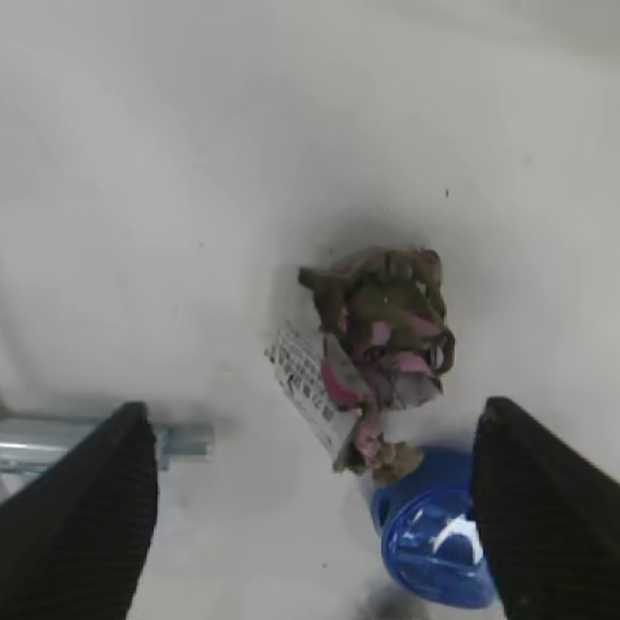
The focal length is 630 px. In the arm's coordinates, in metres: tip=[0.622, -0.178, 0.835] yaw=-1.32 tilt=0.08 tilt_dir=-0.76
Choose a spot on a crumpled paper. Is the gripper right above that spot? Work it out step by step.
Crumpled paper: at (381, 344)
Going straight down, the gripper lands at: (303, 361)
Gap right in the picture ~ 0.018 m
Gap up in the picture ~ 0.004 m
Picture right, in the arm's axes = (cos(yaw), sin(yaw)) = (cos(-1.32), sin(-1.32)) = (0.248, -0.969)
Picture up, in the arm's axes = (-sin(yaw), cos(yaw)) = (0.969, 0.248)
Move = gap right * picture right + gap up * picture up = 0.018 * (0.248, -0.969) + 0.004 * (0.969, 0.248) = (0.008, -0.016) m
Goal = tip + move = (0.622, -0.178) + (0.008, -0.016) = (0.630, -0.194) m
Length of the move = sqrt(0.008**2 + (-0.016)**2) = 0.018 m
Lined up (within 0.02 m)? 0.018 < 0.02, so yes
